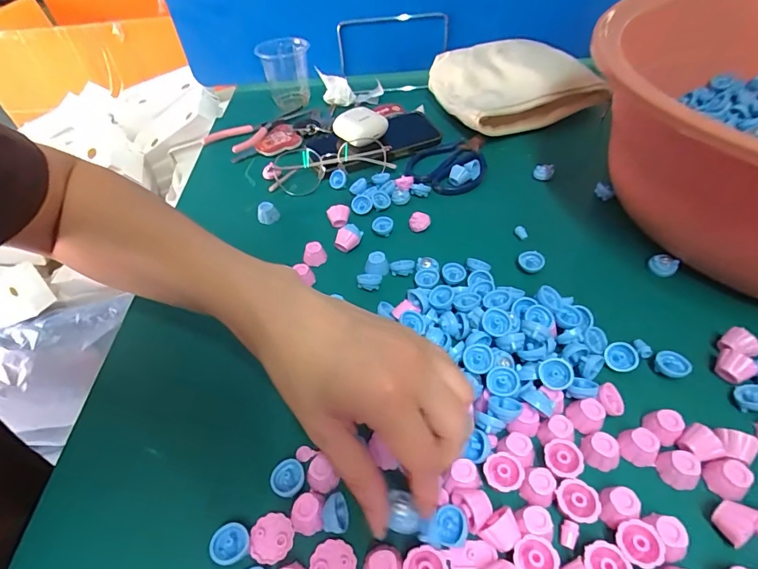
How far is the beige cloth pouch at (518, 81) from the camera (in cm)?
51.1
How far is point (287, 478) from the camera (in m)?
0.240
